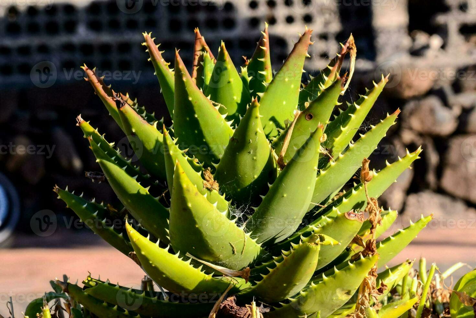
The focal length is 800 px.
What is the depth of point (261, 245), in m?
0.847
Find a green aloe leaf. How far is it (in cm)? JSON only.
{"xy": [176, 270], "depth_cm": 80.4}
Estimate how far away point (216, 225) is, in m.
0.808
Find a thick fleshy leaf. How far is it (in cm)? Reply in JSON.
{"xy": [359, 193], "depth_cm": 85.0}
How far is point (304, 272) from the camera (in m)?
0.799
